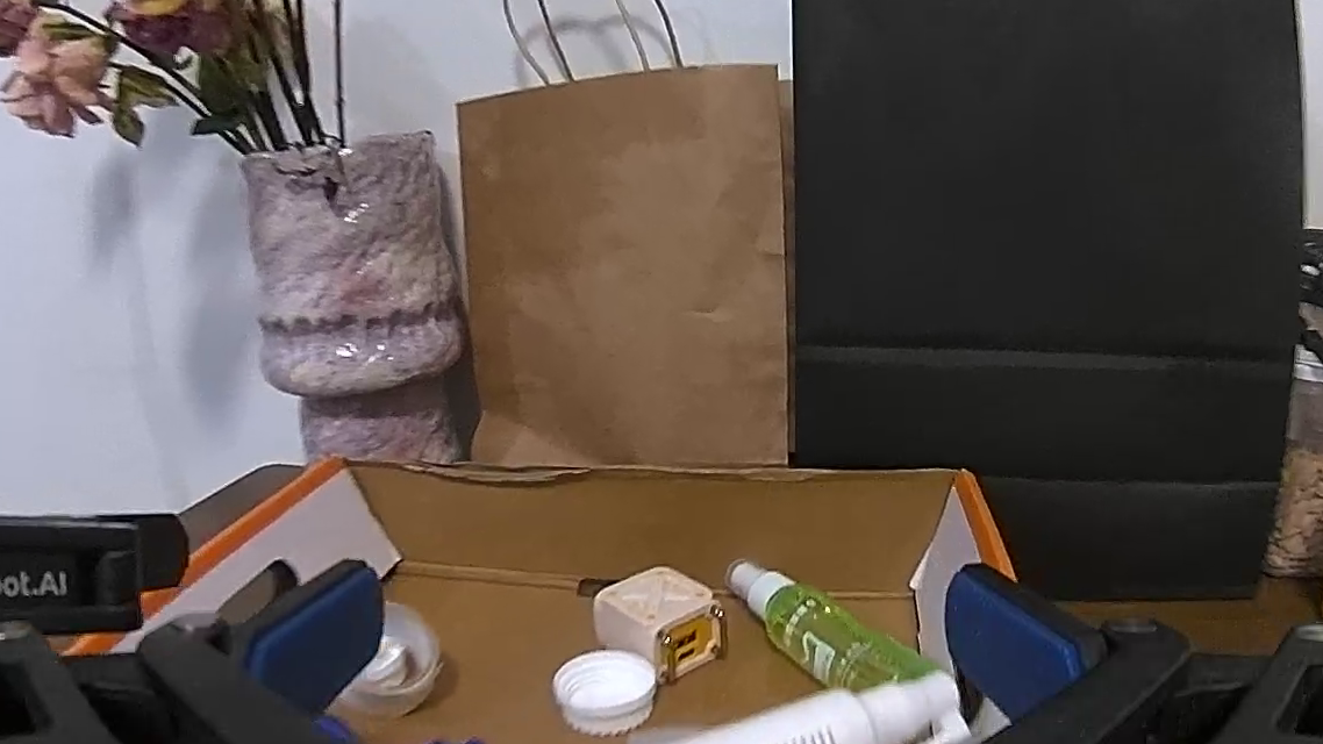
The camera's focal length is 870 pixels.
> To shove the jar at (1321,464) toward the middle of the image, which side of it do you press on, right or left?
right
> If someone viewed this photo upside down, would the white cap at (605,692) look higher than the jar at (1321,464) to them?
yes
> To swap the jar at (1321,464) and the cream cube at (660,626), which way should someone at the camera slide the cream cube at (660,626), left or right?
right
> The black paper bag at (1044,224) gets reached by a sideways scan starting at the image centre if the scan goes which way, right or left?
right
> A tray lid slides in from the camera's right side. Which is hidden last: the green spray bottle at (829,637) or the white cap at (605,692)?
the white cap
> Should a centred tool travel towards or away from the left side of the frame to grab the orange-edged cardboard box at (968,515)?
away from
